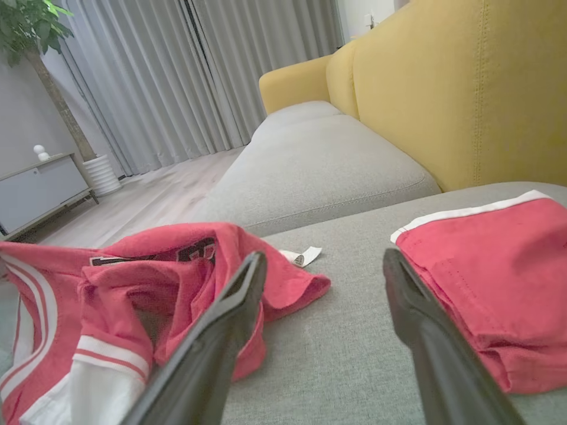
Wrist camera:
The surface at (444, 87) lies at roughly 20.0 inches from the camera.
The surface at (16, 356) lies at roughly 10.0 inches from the camera.
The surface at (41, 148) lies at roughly 105.9 inches from the camera.
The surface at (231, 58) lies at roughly 131.5 inches from the camera.
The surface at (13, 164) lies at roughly 101.0 inches from the camera.
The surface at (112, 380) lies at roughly 8.0 inches from the camera.
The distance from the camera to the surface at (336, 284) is 10.4 inches.
